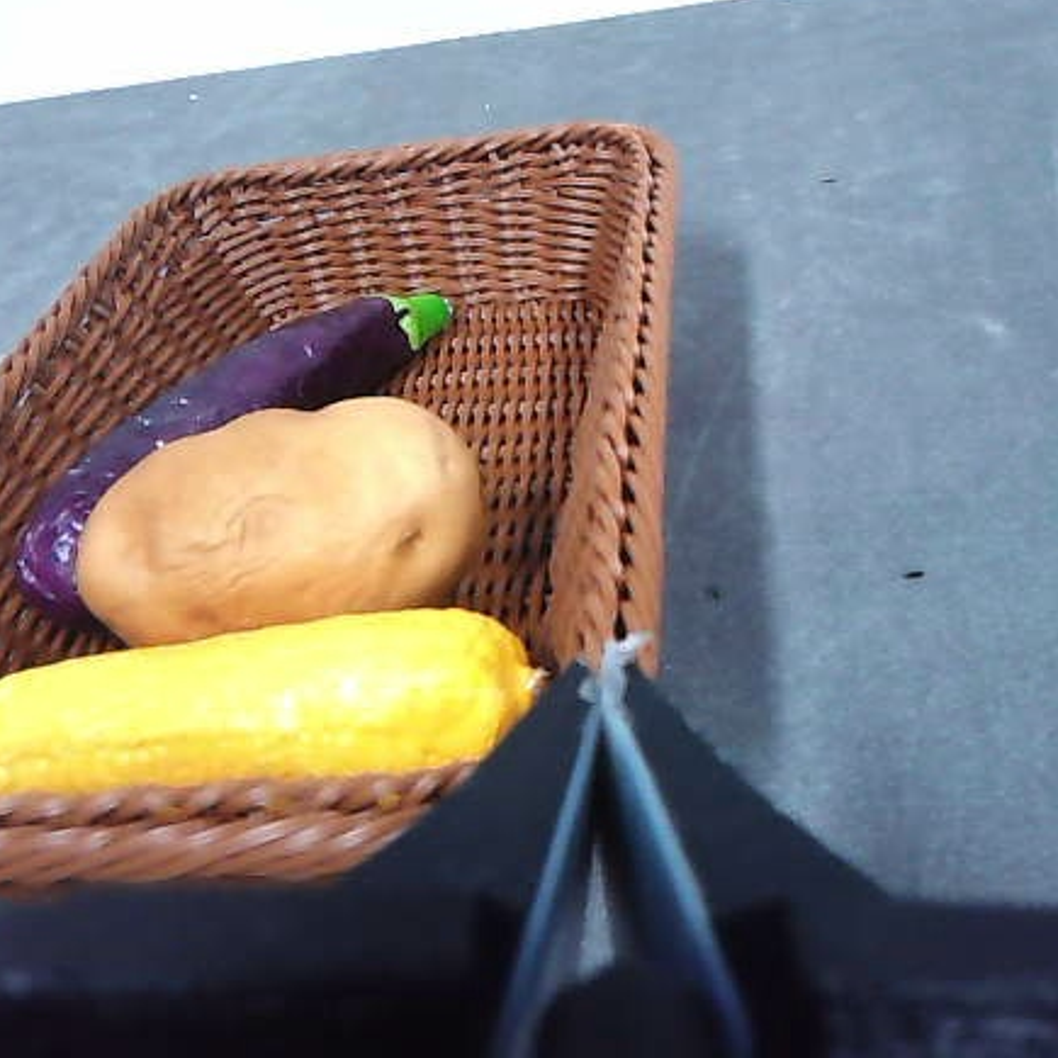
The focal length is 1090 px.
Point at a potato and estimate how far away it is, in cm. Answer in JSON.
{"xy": [280, 516], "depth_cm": 24.0}
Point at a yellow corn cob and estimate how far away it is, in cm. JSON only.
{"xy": [378, 691], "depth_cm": 21.5}
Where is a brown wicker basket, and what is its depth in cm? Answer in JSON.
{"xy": [538, 229], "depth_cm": 40.1}
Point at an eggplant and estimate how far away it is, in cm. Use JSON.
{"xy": [322, 358], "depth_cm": 33.3}
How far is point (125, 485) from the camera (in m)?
0.255
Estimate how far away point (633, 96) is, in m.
0.586
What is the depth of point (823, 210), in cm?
45.2
